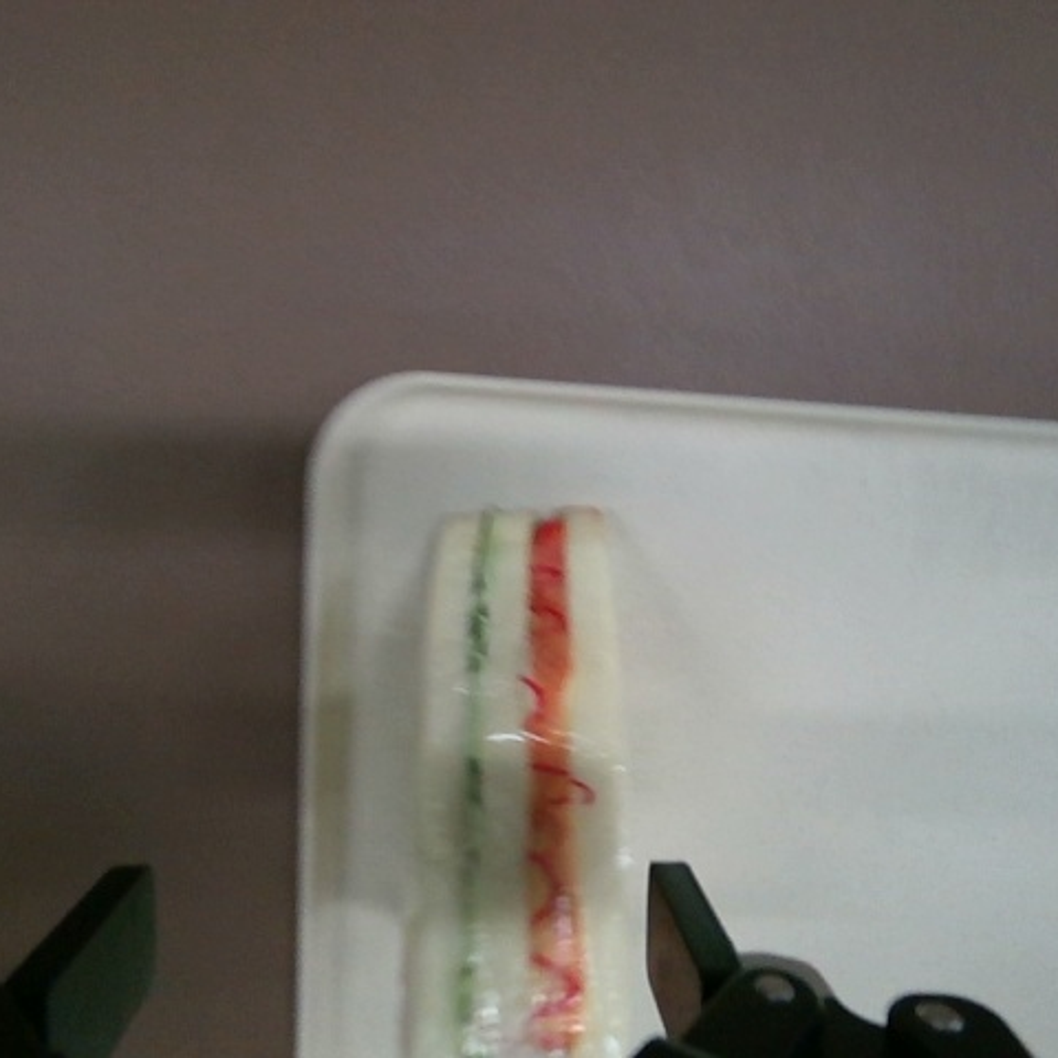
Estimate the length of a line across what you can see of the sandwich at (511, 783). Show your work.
Real size: about 5.2 cm
Edges: (419, 783), (624, 783)
Apparent size = 624 - 419 = 205 px
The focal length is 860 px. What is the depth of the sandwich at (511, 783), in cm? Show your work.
Distance = focal length * real size / apparent size = 860 * 5.2 / 205 = 21.8 cm
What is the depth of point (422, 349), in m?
0.257
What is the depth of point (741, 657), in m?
0.271
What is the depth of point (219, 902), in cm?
29.1
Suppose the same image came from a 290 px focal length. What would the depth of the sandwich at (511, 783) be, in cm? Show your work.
Distance = focal length * real size / apparent size = 290 * 5.2 / 205 = 7.4 cm
